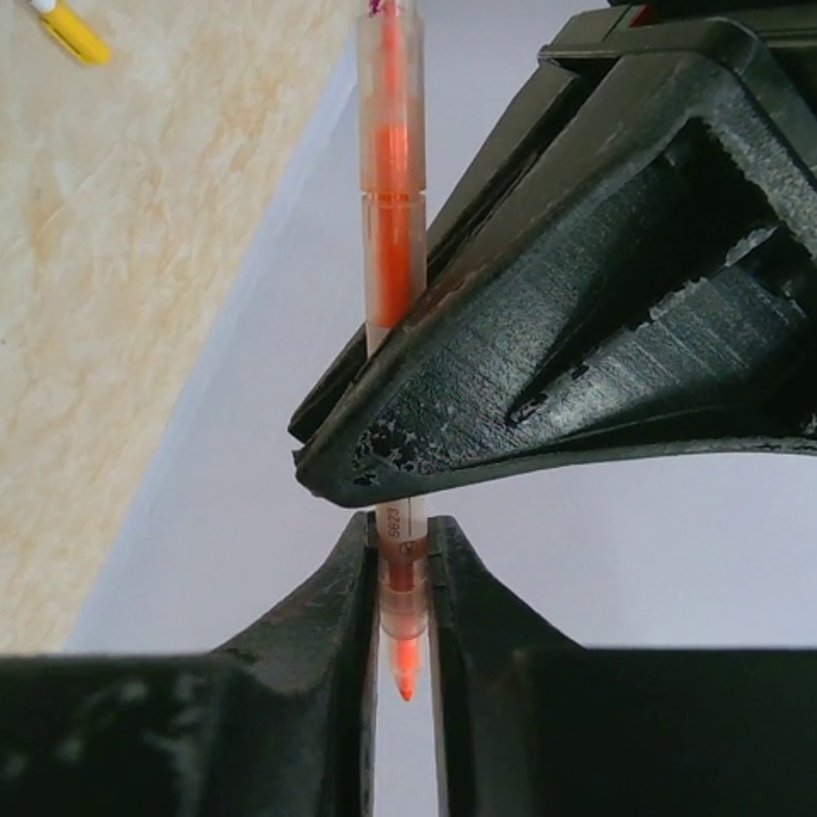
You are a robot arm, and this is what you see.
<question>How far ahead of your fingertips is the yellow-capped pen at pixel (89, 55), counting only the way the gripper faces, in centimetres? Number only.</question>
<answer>26.2</answer>
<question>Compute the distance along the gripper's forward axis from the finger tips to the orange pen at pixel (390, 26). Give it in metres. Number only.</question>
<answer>0.015</answer>
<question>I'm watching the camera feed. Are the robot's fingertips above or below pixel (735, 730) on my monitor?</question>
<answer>above</answer>
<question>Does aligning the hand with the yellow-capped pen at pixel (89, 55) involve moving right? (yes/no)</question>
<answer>no</answer>
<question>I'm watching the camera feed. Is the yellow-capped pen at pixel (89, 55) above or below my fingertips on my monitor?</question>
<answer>above</answer>
